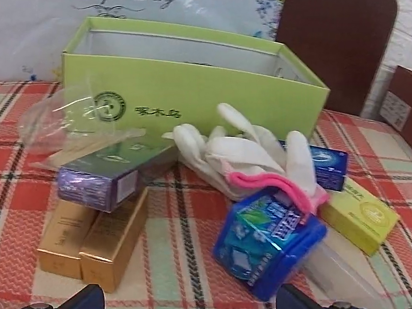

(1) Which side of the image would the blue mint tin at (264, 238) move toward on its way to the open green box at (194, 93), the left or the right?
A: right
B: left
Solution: B
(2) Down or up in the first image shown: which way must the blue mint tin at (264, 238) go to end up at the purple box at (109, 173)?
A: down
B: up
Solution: B
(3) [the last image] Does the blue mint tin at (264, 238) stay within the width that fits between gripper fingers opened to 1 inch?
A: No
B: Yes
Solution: A
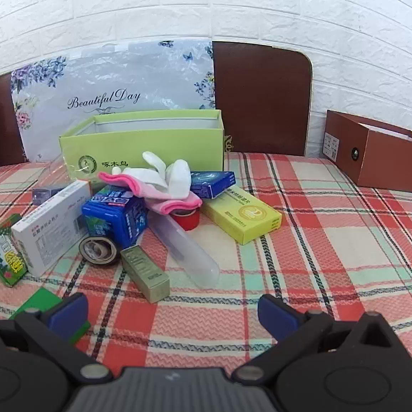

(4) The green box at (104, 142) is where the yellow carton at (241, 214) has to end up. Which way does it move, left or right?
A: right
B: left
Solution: B
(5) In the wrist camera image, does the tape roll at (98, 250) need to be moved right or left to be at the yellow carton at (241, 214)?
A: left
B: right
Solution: B
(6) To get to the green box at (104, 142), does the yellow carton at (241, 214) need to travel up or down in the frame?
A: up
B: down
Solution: A
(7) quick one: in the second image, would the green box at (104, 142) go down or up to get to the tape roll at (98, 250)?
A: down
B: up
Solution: A
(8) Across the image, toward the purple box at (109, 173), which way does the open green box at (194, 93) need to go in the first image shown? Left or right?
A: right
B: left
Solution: B
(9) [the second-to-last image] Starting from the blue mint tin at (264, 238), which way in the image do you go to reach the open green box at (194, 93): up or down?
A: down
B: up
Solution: B
